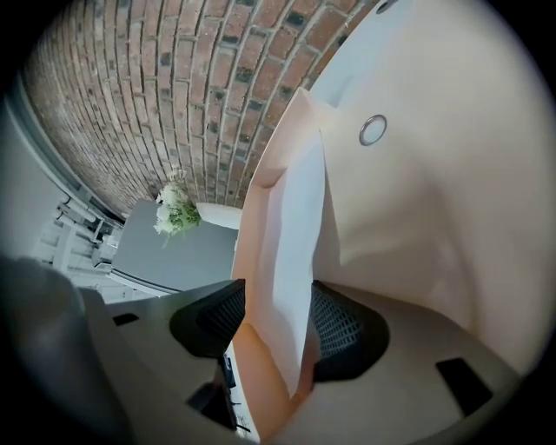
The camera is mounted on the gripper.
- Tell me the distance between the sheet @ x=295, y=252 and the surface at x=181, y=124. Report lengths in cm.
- 53.8 centimetres
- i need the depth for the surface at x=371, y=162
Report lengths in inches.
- 3.2 inches
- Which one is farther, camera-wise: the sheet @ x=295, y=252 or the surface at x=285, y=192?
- the surface at x=285, y=192
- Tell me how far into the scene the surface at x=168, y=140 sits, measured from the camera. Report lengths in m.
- 0.378 metres
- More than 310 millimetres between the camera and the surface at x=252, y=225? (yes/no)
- no
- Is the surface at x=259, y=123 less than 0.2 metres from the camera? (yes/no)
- no
